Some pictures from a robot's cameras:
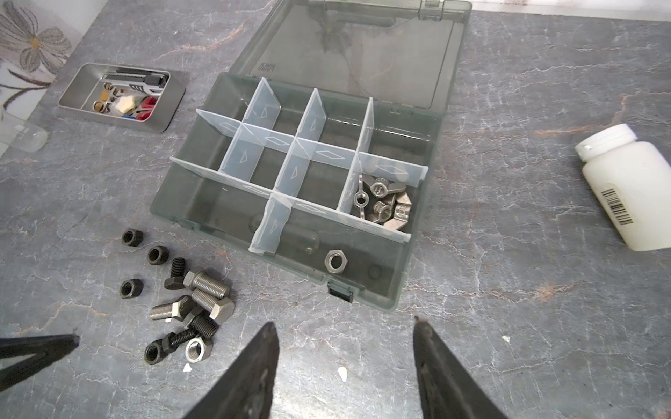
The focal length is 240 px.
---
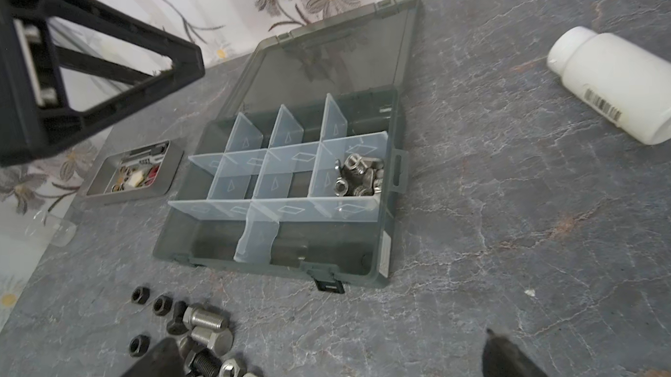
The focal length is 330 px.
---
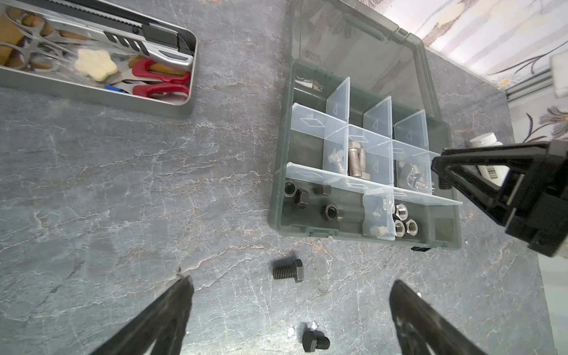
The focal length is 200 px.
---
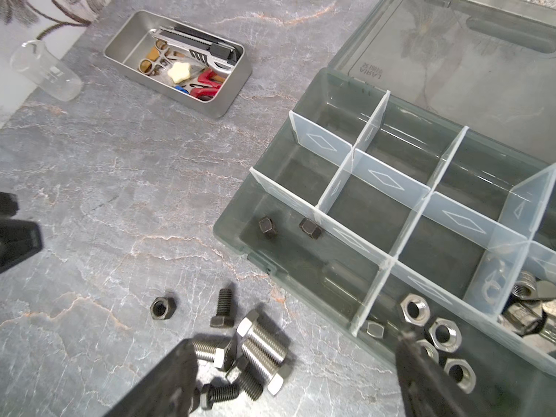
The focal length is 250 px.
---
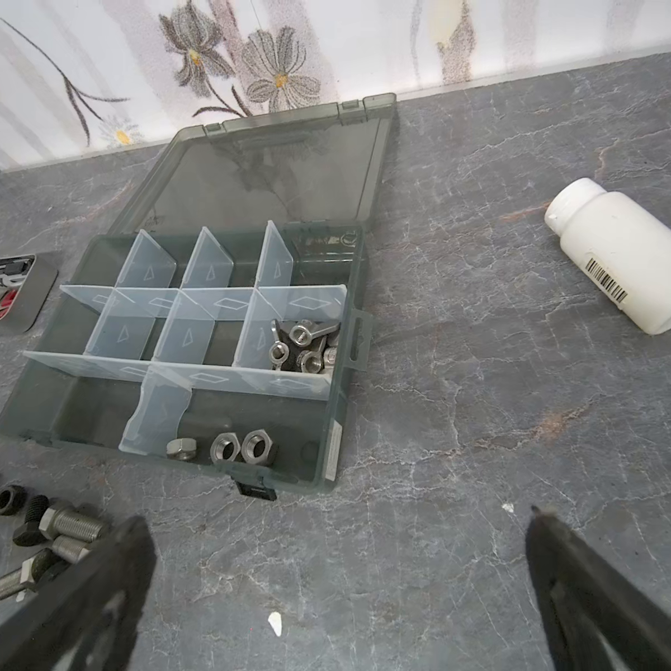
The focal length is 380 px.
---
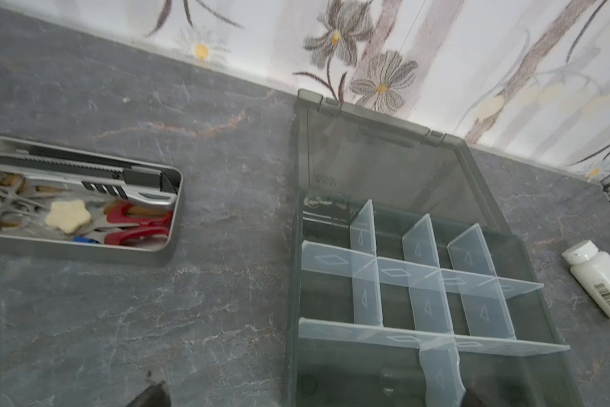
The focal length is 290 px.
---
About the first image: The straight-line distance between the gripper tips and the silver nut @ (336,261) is 0.174m.
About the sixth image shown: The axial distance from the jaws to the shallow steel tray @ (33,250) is 0.142m.
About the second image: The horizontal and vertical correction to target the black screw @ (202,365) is 0.131m left and 0.230m down.
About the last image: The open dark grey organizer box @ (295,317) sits 0.141m from the gripper's fingertips.
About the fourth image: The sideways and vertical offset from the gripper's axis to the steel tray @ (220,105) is 0.091m left and 0.063m up.
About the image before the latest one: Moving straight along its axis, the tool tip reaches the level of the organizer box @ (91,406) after 0.227m.
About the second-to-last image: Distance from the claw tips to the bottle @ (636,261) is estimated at 0.252m.
